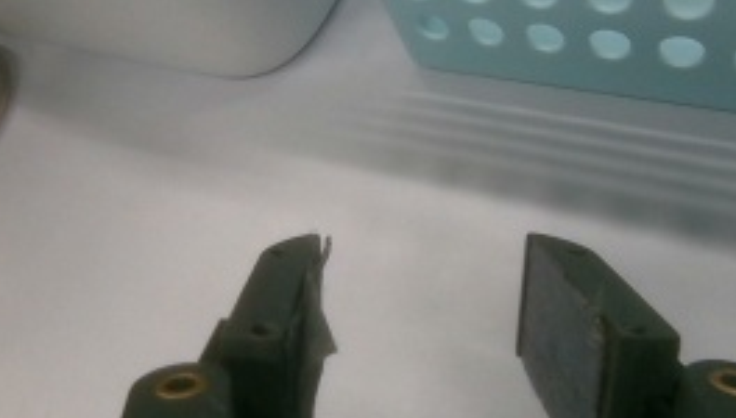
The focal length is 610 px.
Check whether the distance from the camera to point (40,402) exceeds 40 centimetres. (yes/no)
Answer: no
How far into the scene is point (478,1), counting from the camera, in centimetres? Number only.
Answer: 14.2
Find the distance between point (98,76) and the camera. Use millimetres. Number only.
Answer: 234
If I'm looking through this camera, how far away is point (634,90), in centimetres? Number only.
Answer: 14.8
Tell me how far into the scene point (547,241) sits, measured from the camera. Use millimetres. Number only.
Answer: 99
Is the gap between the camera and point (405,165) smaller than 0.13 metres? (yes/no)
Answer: no
